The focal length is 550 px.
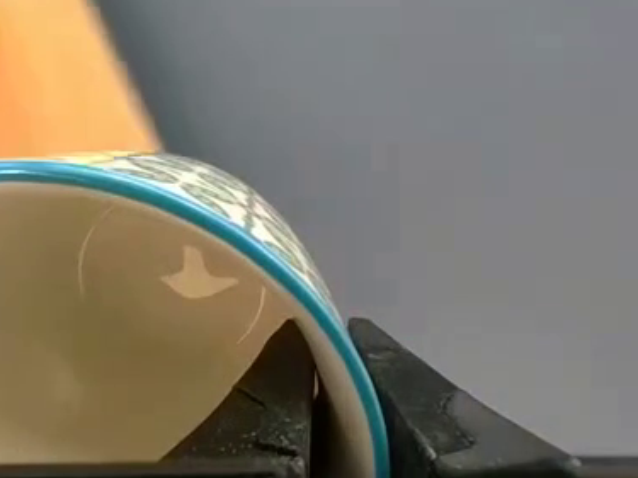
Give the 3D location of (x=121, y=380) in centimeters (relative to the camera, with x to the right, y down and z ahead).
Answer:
(-5.1, 3.7, 14.0)

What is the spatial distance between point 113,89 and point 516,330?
0.20 metres

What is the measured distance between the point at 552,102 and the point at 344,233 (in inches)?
3.88

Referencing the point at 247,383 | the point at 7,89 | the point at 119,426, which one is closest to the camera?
the point at 247,383

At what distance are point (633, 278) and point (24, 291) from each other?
0.22m

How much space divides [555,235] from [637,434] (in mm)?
93

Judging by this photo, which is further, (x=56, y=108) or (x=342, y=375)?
(x=56, y=108)

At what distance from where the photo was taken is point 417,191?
0.793 feet

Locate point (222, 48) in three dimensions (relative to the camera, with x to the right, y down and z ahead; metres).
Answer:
(-0.044, -0.085, 0.250)

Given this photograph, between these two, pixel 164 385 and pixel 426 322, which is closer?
pixel 164 385

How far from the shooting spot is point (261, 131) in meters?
0.25

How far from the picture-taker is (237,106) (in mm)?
252

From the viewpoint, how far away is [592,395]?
24.0 centimetres

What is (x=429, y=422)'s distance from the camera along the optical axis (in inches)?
2.65

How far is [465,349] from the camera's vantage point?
24.9 centimetres

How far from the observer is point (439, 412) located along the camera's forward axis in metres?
0.07

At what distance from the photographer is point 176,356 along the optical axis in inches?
5.62
